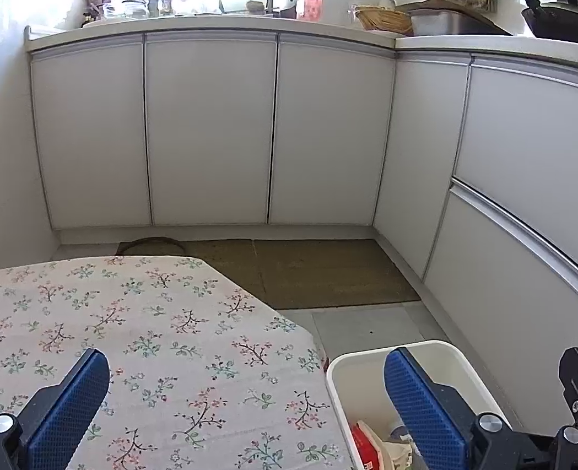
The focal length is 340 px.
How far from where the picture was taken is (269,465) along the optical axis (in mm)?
283

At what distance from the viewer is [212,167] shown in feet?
3.479

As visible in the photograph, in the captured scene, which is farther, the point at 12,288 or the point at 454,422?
the point at 12,288

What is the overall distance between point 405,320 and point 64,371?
0.856 metres

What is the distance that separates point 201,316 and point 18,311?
311 millimetres

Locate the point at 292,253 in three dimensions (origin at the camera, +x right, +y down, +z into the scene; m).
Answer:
(0.012, 0.065, 1.188)

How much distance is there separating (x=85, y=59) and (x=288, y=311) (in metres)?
0.976

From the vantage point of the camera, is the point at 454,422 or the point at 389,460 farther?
the point at 389,460

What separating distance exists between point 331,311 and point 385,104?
70.2 centimetres

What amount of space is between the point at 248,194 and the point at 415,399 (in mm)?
1071

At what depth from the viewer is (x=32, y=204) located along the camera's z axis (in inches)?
34.74

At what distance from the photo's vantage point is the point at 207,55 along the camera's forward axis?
35.20 inches

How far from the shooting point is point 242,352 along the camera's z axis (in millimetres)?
425

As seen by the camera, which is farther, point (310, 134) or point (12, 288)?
point (310, 134)

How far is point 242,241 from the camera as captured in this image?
123.6 centimetres

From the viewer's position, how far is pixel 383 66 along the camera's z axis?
1.008m

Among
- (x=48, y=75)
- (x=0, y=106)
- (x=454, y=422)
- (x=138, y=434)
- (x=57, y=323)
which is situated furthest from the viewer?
(x=48, y=75)

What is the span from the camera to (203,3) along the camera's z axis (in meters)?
1.284

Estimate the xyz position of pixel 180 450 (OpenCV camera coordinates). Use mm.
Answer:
(-106, 220, 283)

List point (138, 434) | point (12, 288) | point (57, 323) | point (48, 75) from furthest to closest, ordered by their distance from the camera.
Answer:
point (48, 75), point (12, 288), point (57, 323), point (138, 434)

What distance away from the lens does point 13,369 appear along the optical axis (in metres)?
0.317

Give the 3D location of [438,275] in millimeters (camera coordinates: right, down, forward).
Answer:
(411, 102, 863)

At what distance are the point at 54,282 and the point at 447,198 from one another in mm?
902
